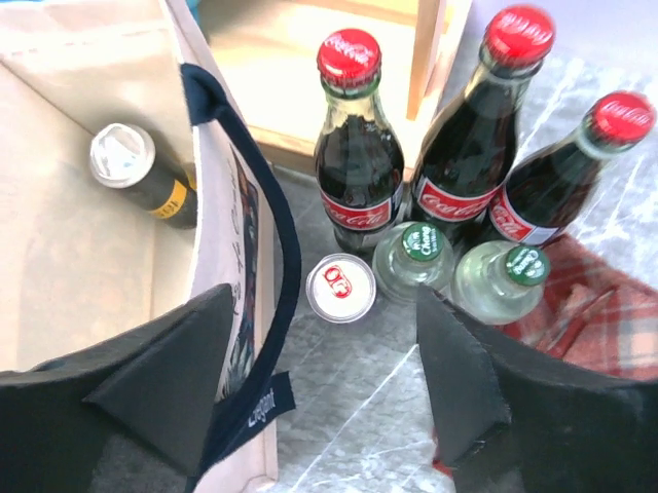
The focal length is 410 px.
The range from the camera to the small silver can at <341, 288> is 30 cm.
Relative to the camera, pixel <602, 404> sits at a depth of 4 cm.
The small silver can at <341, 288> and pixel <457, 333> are 20 cm apart.
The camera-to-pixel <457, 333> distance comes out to 10 cm.
